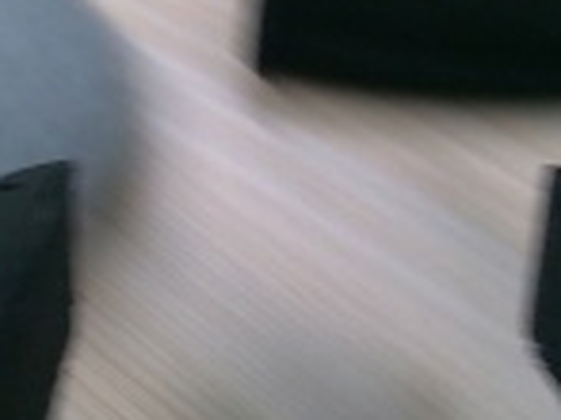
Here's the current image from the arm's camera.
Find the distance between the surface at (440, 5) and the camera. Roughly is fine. Close to 14 cm.
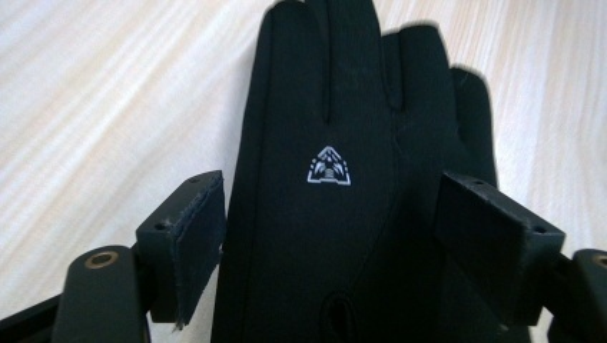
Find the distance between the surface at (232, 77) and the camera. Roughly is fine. Close to 15 cm.
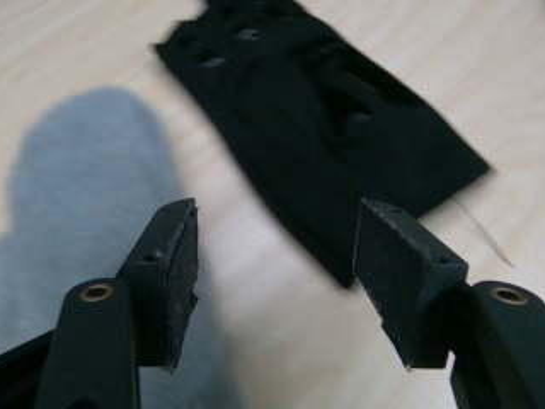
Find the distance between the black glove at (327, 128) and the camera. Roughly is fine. Close to 18 cm.
